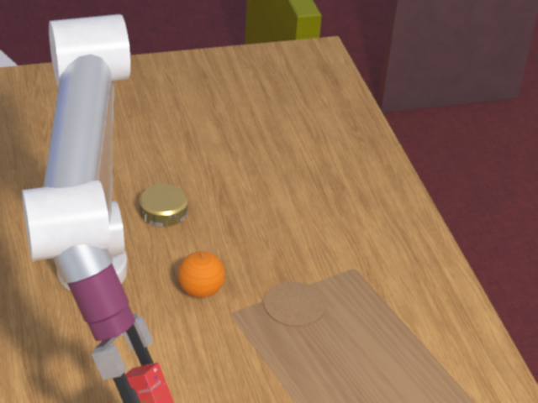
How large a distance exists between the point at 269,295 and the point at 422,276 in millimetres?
268

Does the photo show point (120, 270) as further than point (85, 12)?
No

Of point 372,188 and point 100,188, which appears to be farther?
point 372,188

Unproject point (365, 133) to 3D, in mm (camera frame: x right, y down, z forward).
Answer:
(188, -132, 2291)

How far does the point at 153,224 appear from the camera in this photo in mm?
2038

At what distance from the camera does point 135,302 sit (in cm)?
189.8

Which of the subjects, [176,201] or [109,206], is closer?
[109,206]

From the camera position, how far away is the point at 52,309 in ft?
6.152

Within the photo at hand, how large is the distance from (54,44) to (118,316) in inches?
14.63

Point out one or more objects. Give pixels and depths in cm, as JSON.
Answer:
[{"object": "can", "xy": [163, 205], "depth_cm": 203.5}]

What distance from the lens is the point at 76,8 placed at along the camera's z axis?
4149 mm

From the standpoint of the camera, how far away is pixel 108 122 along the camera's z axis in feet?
5.445

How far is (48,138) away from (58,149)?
77.2 cm

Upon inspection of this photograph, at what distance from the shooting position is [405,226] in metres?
2.084

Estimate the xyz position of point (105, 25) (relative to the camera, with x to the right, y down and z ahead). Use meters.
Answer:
(-0.215, -0.232, 1.544)

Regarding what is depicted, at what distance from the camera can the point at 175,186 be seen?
2.076m

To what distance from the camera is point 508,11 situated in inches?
142.98

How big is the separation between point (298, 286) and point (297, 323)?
8.5cm
